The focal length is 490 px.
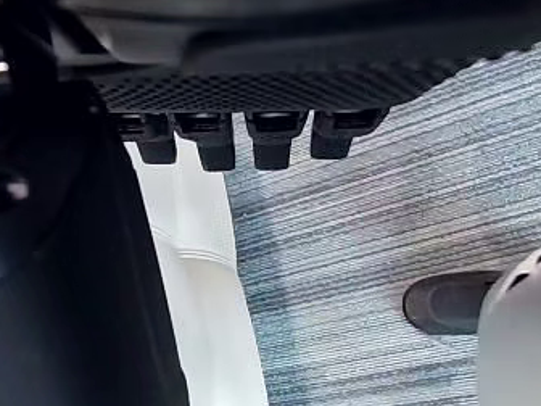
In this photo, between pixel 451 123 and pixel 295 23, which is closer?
pixel 295 23

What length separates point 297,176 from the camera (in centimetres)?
64.9

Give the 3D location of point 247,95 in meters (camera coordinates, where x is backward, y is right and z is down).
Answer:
(-0.073, -0.004, -0.016)

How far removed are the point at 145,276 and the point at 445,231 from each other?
572 mm

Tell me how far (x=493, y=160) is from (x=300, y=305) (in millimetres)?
280

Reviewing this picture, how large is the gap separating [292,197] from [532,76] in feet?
0.998

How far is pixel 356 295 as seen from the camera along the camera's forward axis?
0.600 metres

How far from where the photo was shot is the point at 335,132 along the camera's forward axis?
4.73 inches

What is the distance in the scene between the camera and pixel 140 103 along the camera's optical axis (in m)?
0.070

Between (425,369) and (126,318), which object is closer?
(126,318)

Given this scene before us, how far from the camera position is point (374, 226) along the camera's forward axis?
61.0cm

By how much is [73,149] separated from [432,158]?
0.598m

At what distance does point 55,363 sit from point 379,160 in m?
0.605

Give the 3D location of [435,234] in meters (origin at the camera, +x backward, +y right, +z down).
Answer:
(-0.589, 0.191, 0.038)

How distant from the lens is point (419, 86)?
76 mm

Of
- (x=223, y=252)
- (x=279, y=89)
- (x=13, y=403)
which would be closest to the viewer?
(x=13, y=403)

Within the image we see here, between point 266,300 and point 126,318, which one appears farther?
point 266,300

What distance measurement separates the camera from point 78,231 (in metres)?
0.046

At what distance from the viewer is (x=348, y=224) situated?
61.8 centimetres

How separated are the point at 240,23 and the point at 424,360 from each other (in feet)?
1.919

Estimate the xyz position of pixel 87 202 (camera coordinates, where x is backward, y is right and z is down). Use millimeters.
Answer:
(-49, -19, 0)

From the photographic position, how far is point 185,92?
0.223 ft

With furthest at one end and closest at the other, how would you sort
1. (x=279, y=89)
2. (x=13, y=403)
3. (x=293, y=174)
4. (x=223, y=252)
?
(x=293, y=174) > (x=223, y=252) > (x=279, y=89) > (x=13, y=403)
